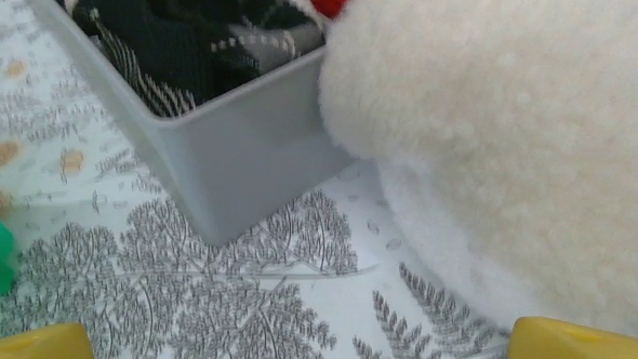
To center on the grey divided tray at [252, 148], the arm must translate left.
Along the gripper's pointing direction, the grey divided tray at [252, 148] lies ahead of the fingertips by 77 mm.
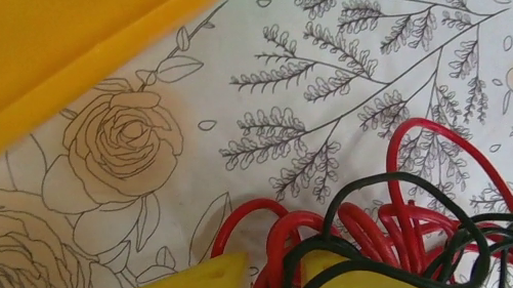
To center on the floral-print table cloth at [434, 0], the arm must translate right.
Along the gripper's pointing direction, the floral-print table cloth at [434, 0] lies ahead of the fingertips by 71 mm.
